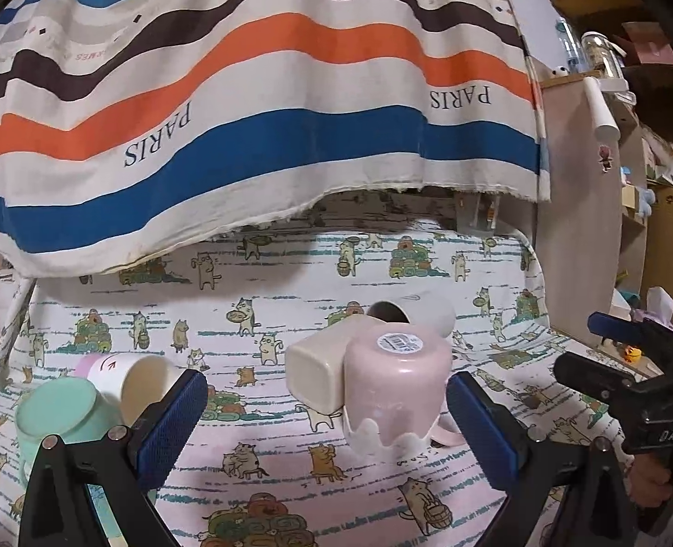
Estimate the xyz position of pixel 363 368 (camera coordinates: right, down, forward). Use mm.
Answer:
(18, 63, 182)

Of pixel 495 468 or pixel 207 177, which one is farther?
pixel 207 177

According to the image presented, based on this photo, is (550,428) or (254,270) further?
(254,270)

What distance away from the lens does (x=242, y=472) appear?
166 millimetres

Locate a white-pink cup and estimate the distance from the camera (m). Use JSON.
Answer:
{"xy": [137, 379], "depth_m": 0.181}

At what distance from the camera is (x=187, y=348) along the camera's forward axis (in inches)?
12.93

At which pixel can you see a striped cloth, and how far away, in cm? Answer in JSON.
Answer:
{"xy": [253, 120], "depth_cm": 24.2}

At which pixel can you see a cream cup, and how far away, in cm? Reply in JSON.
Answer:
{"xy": [317, 374], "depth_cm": 23.3}

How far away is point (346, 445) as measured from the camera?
0.205 meters

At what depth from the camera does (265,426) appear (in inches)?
8.76

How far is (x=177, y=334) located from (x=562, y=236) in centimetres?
66.3

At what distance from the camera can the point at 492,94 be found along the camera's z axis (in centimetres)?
33.9

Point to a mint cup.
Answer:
(63, 421)

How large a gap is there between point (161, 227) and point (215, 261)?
0.109m

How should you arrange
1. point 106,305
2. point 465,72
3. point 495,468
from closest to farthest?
point 495,468 → point 106,305 → point 465,72

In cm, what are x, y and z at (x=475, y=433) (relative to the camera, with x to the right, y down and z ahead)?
(4.7, 5.2, 7.6)

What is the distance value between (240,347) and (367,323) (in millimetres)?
175

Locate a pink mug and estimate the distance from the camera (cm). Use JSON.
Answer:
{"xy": [394, 388], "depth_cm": 17.1}

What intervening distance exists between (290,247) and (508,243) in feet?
1.325

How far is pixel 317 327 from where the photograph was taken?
1.289 feet

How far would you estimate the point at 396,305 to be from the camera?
31.9 cm

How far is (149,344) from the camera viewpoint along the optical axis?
1.044 feet
